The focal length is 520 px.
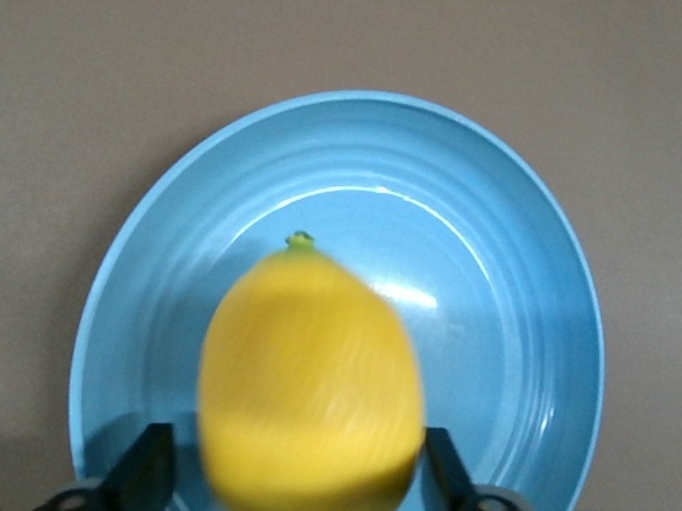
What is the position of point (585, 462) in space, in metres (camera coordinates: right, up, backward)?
(0.098, -0.084, -0.207)

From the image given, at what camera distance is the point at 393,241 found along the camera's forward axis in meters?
0.196

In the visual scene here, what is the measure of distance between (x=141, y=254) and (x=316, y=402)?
69mm

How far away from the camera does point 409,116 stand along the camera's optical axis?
18.1 centimetres

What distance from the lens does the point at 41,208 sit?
6.14 inches

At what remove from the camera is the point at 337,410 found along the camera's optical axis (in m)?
0.119

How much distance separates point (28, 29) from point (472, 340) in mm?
188

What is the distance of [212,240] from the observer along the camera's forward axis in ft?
0.542

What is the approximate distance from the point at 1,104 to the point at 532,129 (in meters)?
0.206

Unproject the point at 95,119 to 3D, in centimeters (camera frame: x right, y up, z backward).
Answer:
(-7.9, 4.4, -16.3)

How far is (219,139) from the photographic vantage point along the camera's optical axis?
14.9cm

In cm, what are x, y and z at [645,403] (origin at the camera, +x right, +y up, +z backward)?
(15.2, -7.4, -25.7)

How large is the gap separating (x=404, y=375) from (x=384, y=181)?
8.2 cm

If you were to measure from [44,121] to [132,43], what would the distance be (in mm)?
38

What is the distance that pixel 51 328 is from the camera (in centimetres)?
15.5

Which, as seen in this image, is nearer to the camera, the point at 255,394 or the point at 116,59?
the point at 255,394

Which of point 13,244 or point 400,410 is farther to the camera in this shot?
point 13,244

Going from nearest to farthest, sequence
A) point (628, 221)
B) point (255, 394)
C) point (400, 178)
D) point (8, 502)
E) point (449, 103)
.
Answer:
point (255, 394) → point (8, 502) → point (400, 178) → point (449, 103) → point (628, 221)

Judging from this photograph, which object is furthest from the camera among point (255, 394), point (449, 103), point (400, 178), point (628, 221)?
point (628, 221)

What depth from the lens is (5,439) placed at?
14.9 centimetres

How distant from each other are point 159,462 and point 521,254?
0.153 m

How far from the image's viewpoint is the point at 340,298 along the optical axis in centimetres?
12.9

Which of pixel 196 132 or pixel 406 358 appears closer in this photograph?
pixel 406 358
